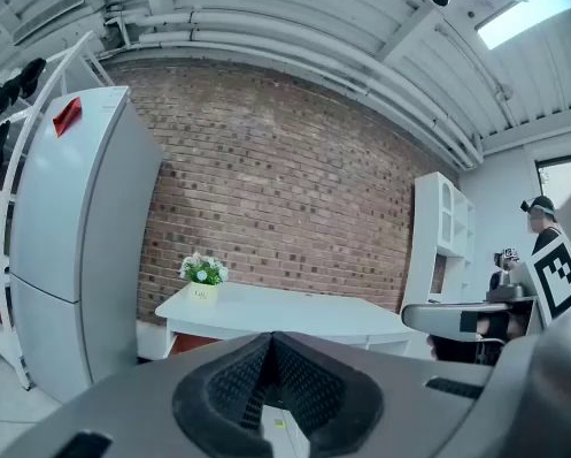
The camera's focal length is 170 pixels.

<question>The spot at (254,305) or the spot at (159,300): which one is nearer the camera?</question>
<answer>spot at (254,305)</answer>
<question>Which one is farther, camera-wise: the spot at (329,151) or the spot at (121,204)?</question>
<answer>spot at (329,151)</answer>
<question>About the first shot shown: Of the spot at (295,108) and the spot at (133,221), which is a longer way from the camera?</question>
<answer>spot at (295,108)</answer>
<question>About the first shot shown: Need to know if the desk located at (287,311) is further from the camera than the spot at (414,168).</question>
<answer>No</answer>
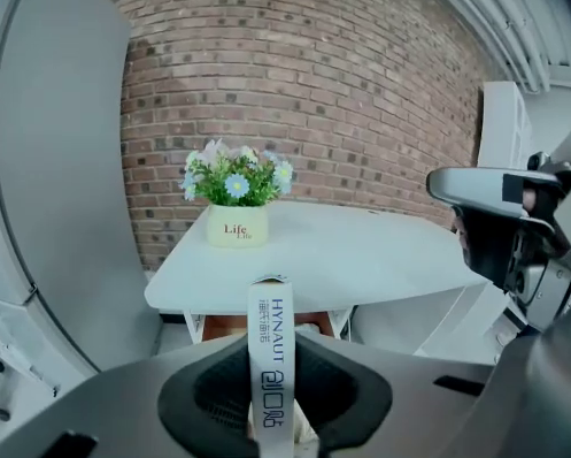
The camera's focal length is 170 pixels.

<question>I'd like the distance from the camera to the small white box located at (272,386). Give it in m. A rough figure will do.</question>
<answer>0.07</answer>
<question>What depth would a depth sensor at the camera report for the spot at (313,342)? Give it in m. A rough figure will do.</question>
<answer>0.08</answer>
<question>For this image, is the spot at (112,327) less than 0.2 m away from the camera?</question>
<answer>No</answer>
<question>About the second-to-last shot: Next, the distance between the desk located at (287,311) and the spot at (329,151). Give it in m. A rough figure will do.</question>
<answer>1.19</answer>
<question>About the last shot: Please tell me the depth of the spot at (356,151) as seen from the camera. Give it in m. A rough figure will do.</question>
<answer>0.77</answer>
